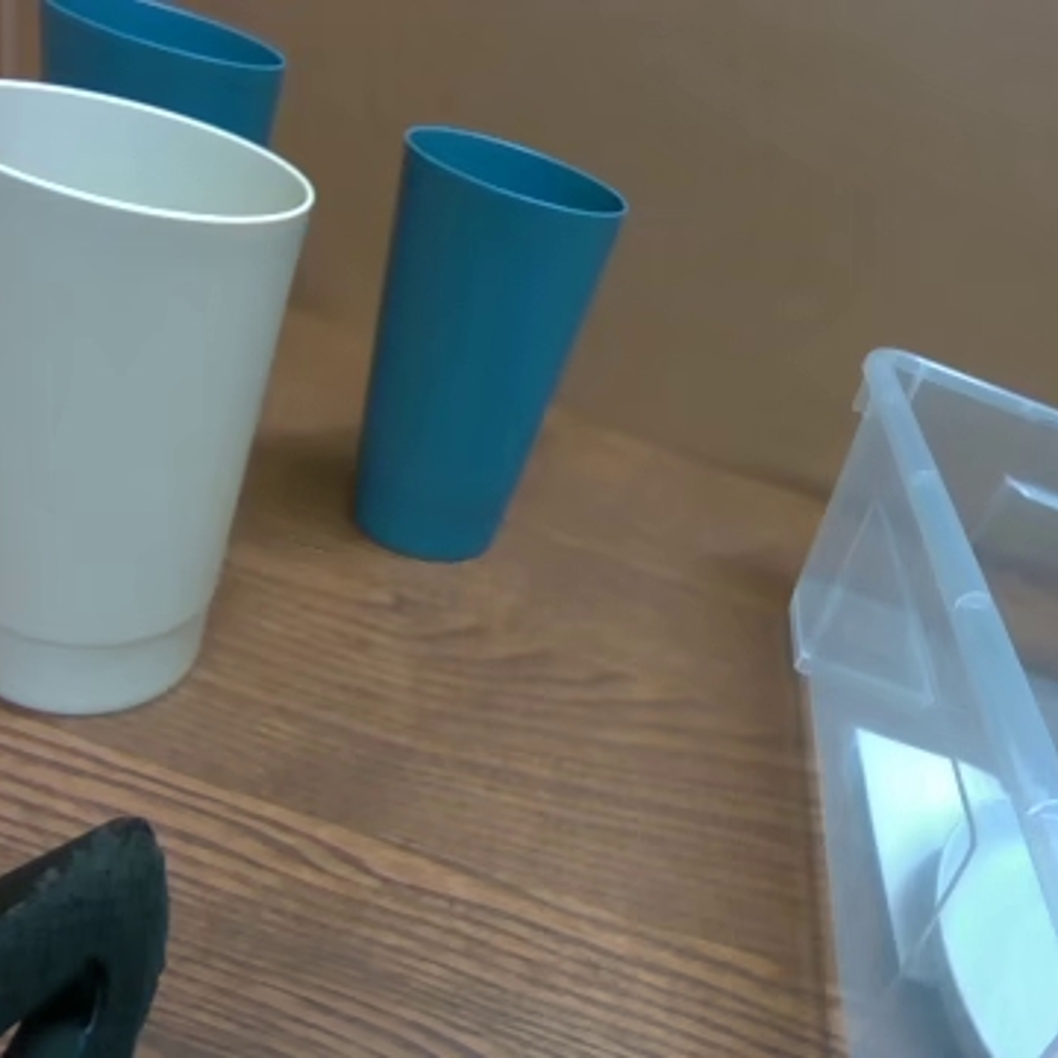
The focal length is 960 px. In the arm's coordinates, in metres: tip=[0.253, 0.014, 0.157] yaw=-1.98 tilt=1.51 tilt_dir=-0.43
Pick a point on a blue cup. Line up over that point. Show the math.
Blue cup: at (504, 236)
Going straight down, the gripper lands: below the picture
Offset right in the picture ≈ -0.048 m
Offset up in the picture ≈ 0.281 m
Picture right, in the arm's axes = (cos(yaw), sin(yaw)) = (cos(-1.98), sin(-1.98)) = (-0.398, -0.917)
Picture up, in the arm's axes = (-sin(yaw), cos(yaw)) = (0.917, -0.398)
Move = offset right · picture right + offset up · picture up = -0.048 · (-0.398, -0.917) + 0.281 · (0.917, -0.398) = (0.277, -0.068) m
Target = tip + move = (0.253, 0.014) + (0.277, -0.068) = (0.530, -0.054) m
Length of the move = √(0.277² + (-0.068)²) = 0.285 m
Lined up already (within 0.02 m)? 0.285 ≥ 0.02, so no
